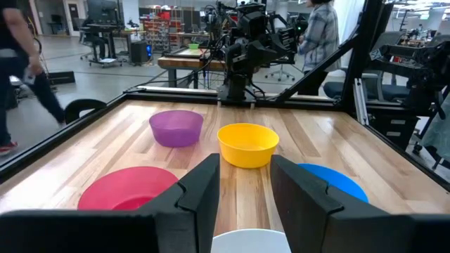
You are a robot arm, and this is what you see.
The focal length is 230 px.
Prompt: Which sideways direction, as seen in the image, moves the gripper toward the blue bowl at (335, 178)?
Response: right

Prompt: Lateral alignment with the yellow bowl at (249, 140): which direction should the gripper move?
Response: right

Prompt: Right or left — which way should the gripper go to back away from the purple bowl at (183, 132)?
Response: right

Prompt: Imagine someone sliding the blue bowl at (335, 178) over to the white round plastic bowl at (246, 241). Right or left, in the image?
Response: left

Prompt: If someone slid the blue bowl at (335, 178) over to the white round plastic bowl at (246, 241), would it travel up or down in the frame?
Response: down

Prompt: Is the white round plastic bowl at (246, 241) closer to the camera than the yellow bowl at (249, 140)? Answer closer if so, farther if not.
Response: closer

